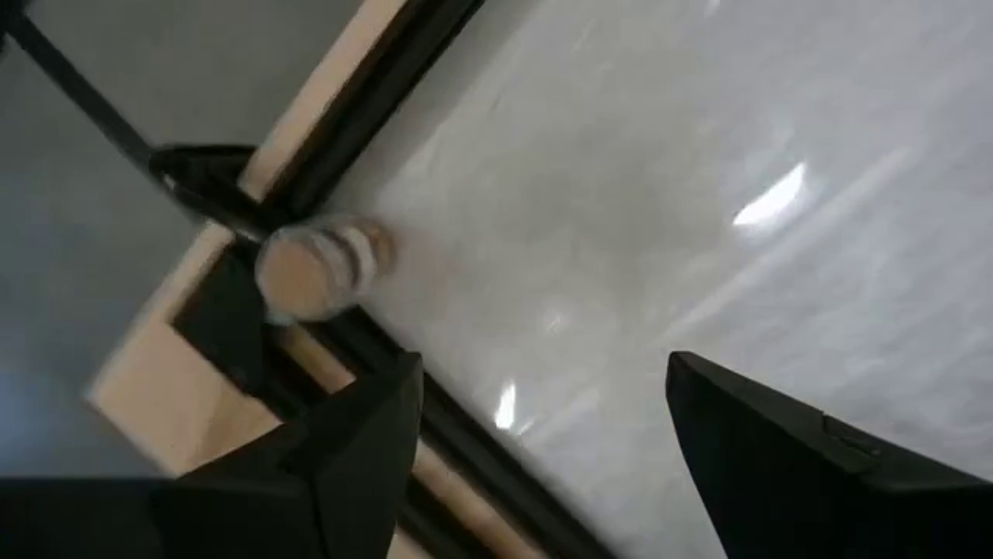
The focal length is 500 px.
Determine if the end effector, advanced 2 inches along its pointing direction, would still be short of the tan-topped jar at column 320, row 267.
yes
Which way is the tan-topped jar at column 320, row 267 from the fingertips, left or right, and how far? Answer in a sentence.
Relative to the jaws, the side-to-side position of the tan-topped jar at column 320, row 267 is 0.084 metres left.
